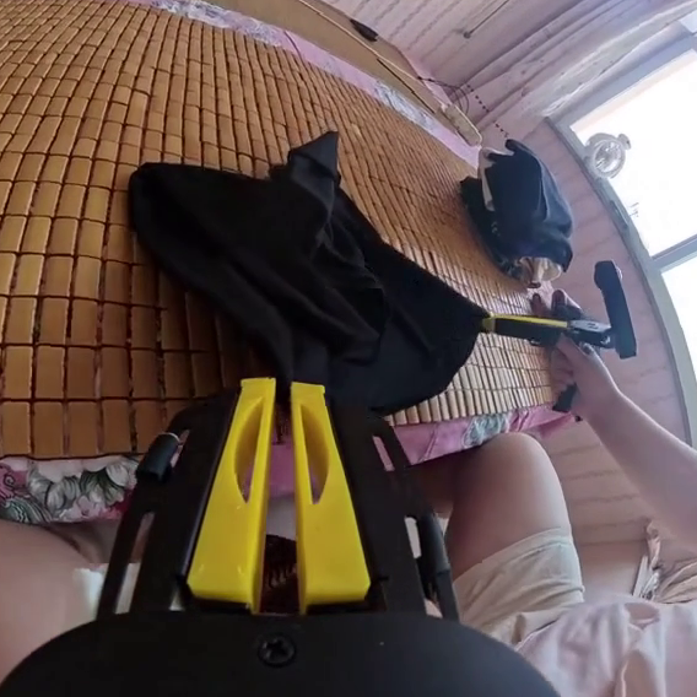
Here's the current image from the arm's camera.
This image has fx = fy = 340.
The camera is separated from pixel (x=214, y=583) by 0.053 metres.
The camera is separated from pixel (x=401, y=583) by 0.059 metres.
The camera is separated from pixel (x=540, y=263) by 0.837 metres.
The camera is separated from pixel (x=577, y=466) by 1.522 metres.
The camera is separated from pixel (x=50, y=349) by 0.200 metres.
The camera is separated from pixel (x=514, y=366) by 0.713 metres.
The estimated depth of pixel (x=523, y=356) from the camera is 0.768 metres.
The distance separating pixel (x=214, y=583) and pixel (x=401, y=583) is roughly 0.038 metres.
